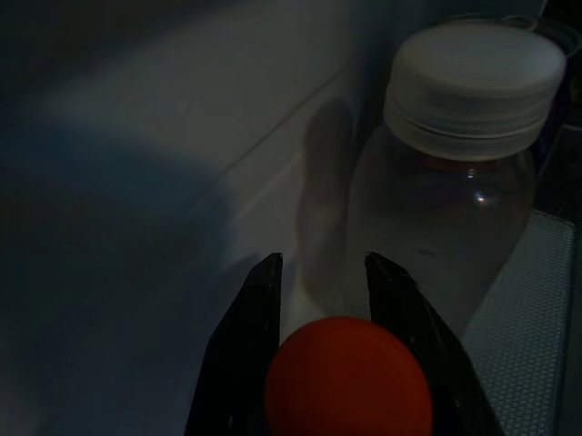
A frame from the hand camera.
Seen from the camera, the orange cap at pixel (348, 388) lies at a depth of 6 centimeters.
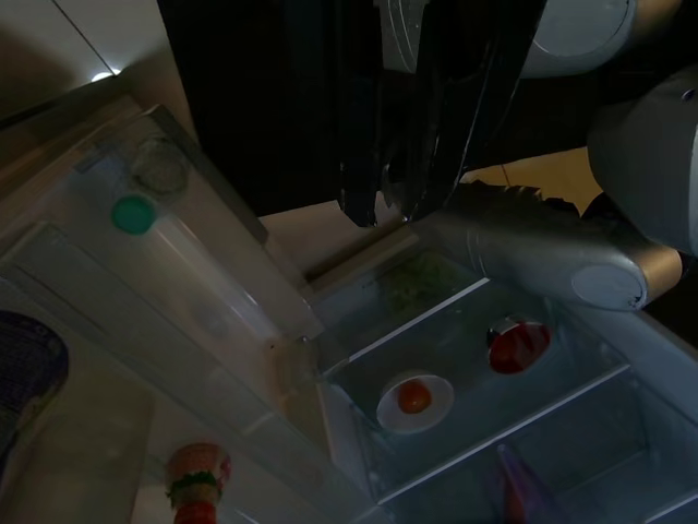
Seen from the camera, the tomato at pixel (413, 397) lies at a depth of 77 centimeters.
